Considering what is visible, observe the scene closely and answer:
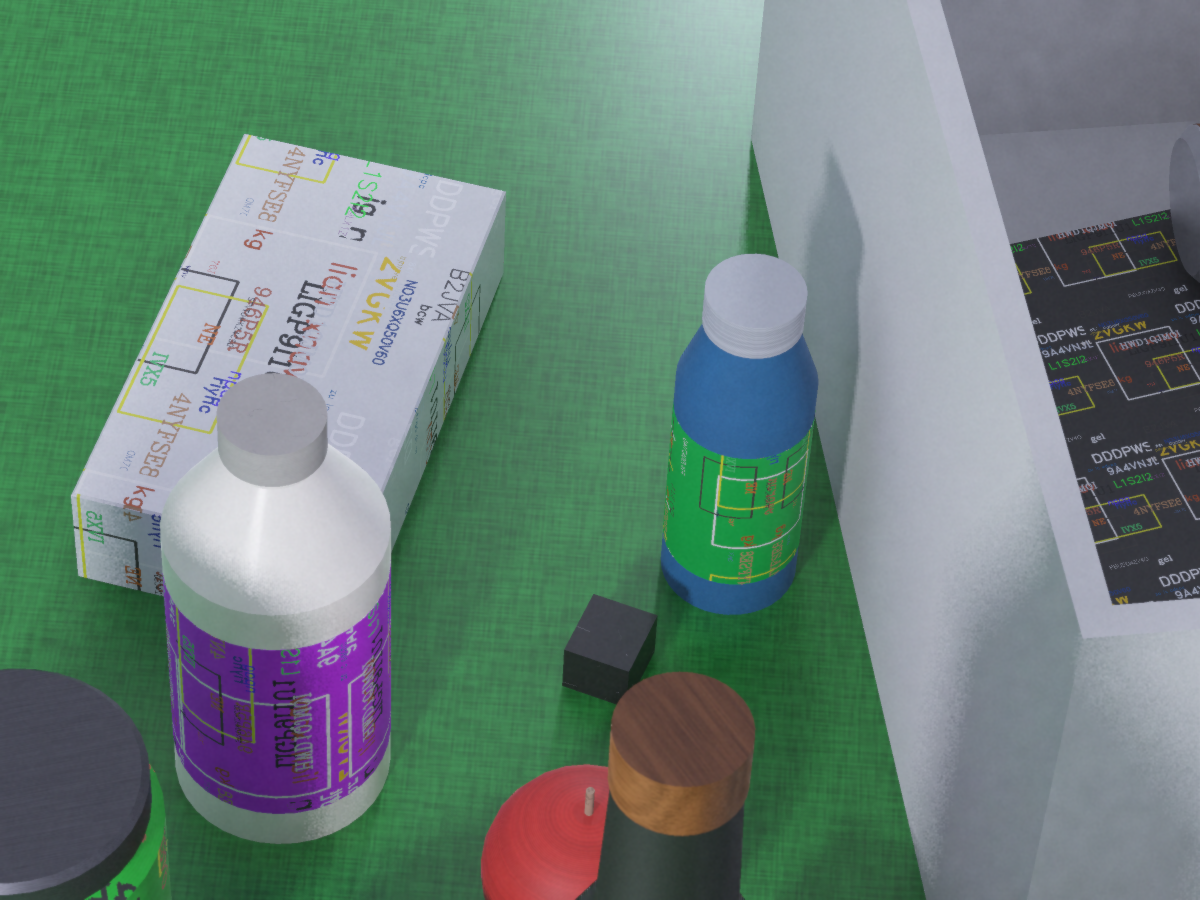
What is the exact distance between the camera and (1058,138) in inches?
53.76

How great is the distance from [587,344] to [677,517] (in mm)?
112

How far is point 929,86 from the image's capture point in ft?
3.493

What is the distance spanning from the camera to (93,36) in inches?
54.49

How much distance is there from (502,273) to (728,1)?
6.34 inches

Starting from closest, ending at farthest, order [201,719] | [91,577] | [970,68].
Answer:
[201,719] → [91,577] → [970,68]

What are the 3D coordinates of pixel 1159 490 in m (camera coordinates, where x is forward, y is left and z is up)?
(1.230, -0.175, -0.013)

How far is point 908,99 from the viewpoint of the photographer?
109.4 cm

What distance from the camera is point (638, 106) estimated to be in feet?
4.501

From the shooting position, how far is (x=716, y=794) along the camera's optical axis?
0.809 m

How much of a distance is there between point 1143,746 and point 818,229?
0.315 metres

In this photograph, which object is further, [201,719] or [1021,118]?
[1021,118]

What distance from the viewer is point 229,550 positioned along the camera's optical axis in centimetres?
107.4

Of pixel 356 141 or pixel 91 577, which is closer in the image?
pixel 91 577

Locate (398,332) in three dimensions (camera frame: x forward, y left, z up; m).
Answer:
(1.241, 0.064, 0.037)

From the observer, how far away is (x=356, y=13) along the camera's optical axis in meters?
1.397

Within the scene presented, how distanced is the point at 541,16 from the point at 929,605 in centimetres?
36.5
